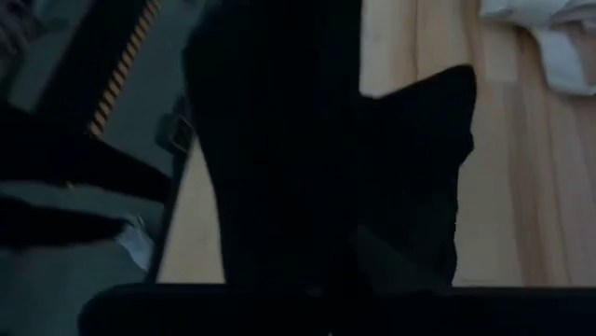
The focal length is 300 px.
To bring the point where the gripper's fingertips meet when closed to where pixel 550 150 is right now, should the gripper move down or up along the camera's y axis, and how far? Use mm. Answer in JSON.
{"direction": "up", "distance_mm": 43}

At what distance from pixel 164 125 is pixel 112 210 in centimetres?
119.5

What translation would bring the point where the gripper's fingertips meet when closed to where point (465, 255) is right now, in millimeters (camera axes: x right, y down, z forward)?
(186, 83, 248)

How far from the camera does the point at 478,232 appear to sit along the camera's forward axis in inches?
14.28

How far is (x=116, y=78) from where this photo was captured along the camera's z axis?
164.3 centimetres

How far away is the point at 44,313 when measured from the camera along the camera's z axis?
4.200ft

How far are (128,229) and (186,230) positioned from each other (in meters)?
1.032

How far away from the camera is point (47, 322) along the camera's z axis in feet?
4.152

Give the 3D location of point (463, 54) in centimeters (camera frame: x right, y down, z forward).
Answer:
(24.1, -17.1, 44.4)

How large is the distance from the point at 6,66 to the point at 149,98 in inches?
41.38

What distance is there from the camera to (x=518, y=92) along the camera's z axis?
1.346ft

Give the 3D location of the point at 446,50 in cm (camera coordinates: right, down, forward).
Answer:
(22.0, -17.9, 45.1)

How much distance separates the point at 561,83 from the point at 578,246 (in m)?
0.209

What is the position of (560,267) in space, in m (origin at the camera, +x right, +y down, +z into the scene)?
(0.293, 0.109, 0.337)

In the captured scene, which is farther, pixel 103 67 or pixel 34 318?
pixel 103 67

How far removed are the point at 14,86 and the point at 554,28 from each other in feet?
8.103

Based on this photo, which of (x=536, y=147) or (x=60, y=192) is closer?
(x=536, y=147)

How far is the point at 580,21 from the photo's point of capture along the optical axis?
0.421 metres

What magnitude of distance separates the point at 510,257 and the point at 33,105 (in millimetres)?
2238

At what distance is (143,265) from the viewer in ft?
4.135

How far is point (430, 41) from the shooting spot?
461 mm

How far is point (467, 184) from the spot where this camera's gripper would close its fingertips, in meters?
0.341

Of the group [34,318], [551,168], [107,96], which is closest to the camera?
[551,168]

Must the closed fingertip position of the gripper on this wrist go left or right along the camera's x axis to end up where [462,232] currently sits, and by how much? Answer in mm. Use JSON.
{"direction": "right", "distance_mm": 187}

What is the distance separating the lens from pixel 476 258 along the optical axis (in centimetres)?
35.4

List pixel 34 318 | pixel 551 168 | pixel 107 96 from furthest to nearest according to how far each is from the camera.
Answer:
pixel 107 96 → pixel 34 318 → pixel 551 168

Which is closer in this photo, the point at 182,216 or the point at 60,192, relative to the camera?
the point at 182,216
